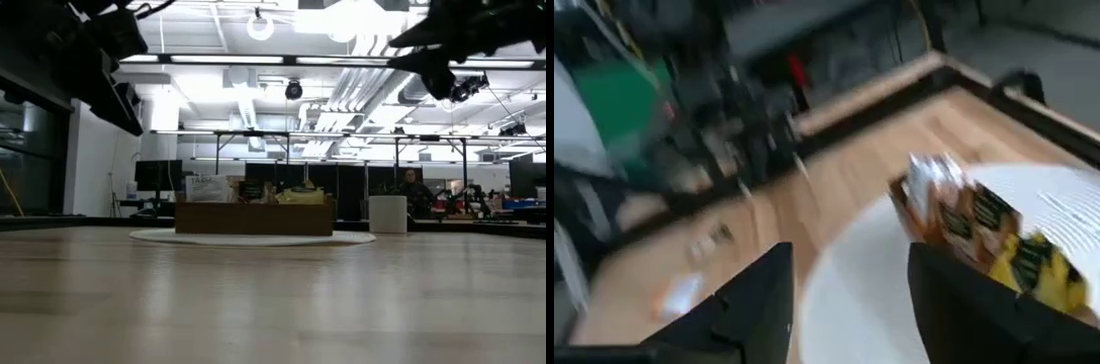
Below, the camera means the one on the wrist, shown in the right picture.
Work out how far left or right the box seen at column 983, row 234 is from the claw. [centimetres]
13.9 centimetres to the right, approximately.
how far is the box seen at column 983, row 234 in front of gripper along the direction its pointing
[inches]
I'd say 9.5 inches.
